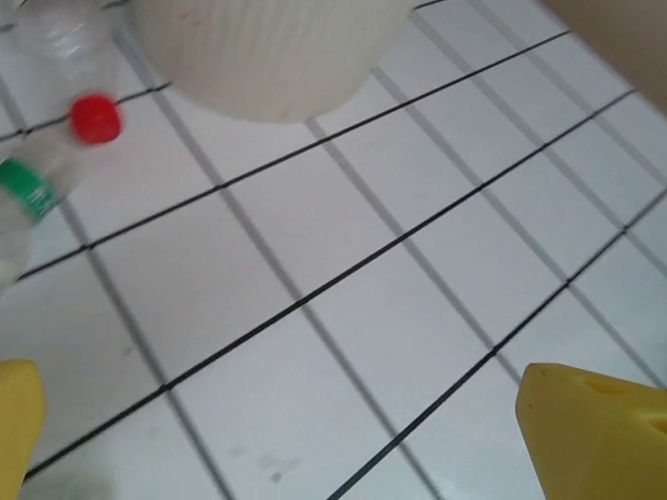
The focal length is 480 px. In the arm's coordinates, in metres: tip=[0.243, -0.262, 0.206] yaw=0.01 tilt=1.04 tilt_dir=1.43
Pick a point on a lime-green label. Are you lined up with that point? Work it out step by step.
Lime-green label: at (29, 188)
Where the gripper would land if lowered vertically: (184, 465)
Gap right in the picture: about -0.103 m
Gap up in the picture: about 0.129 m
Picture right, in the arm's axes = (cos(yaw), sin(yaw)) = (cos(0.01), sin(0.01)) = (1.000, 0.010)
Picture up, in the arm's axes = (-sin(yaw), cos(yaw)) = (-0.010, 1.000)
Move = gap right * picture right + gap up * picture up = -0.103 * (1.000, 0.010) + 0.129 * (-0.010, 1.000) = (-0.104, 0.128) m
Goal = tip + move = (0.243, -0.262) + (-0.104, 0.128) = (0.139, -0.134) m
Length of the move = sqrt((-0.104)^2 + 0.128^2) = 0.165 m
Lined up (within 0.02 m)? 0.165 >= 0.02, so no
